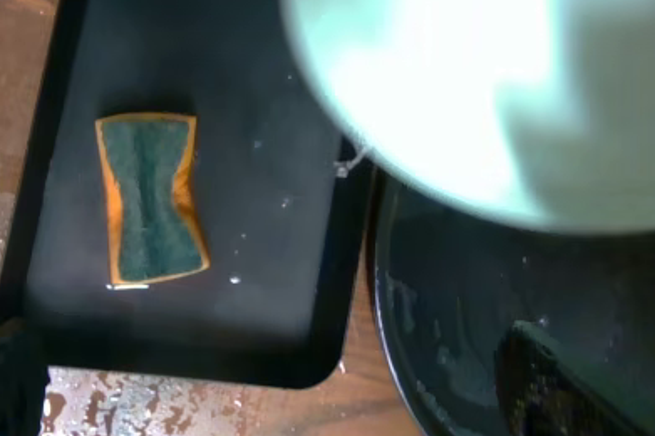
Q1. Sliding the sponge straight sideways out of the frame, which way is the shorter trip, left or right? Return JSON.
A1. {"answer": "left"}

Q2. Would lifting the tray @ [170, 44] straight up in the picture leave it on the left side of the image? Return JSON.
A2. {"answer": "yes"}

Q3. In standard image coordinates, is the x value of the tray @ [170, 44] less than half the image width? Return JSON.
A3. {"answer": "yes"}

